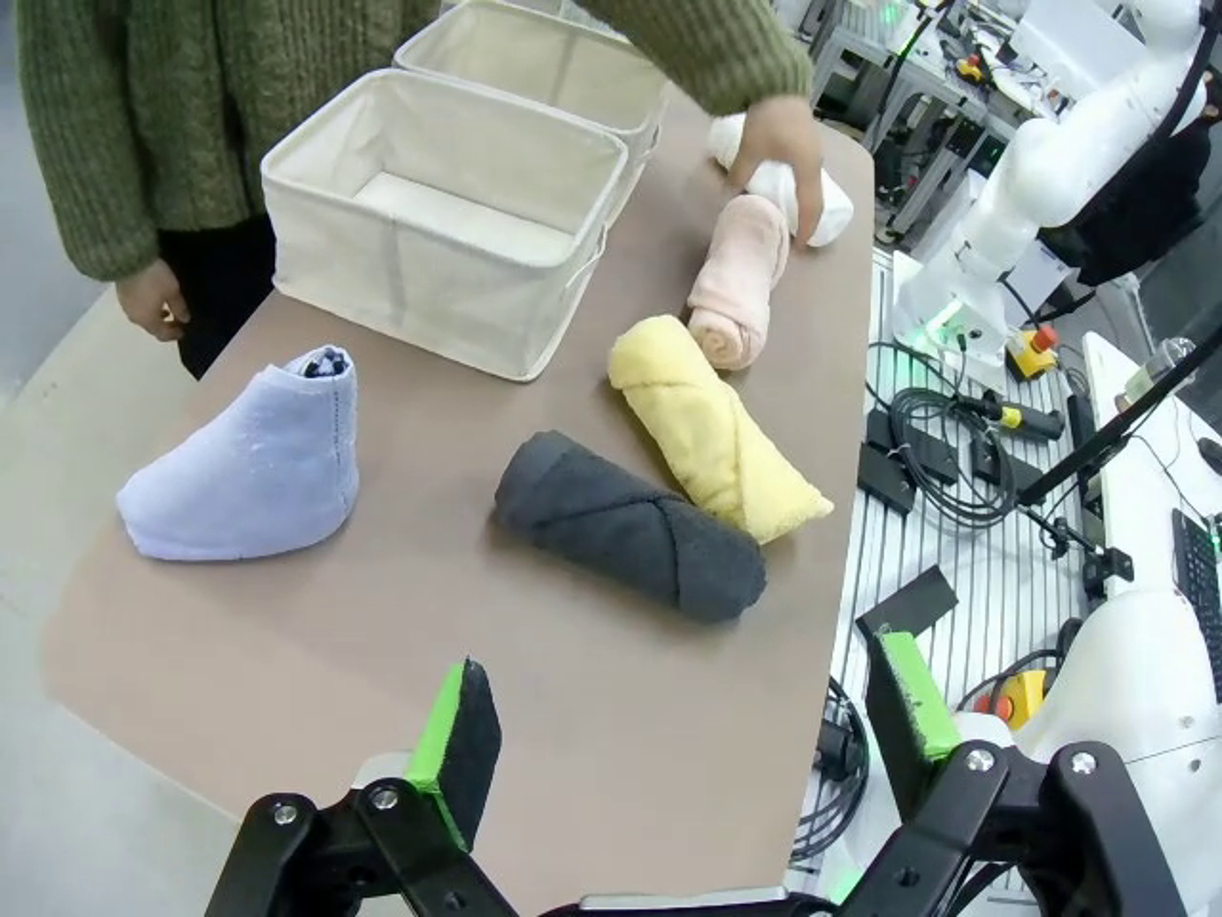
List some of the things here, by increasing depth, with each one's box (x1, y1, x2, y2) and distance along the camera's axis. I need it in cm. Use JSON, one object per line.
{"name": "dark gray rolled towel", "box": [495, 432, 766, 623], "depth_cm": 48.4}
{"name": "yellow rolled towel", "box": [609, 315, 834, 544], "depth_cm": 53.9}
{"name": "pink rolled towel", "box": [687, 195, 789, 371], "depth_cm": 63.0}
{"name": "white fabric storage bin", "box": [262, 71, 626, 380], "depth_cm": 69.4}
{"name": "white fabric storage bin", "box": [395, 0, 666, 222], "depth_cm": 78.0}

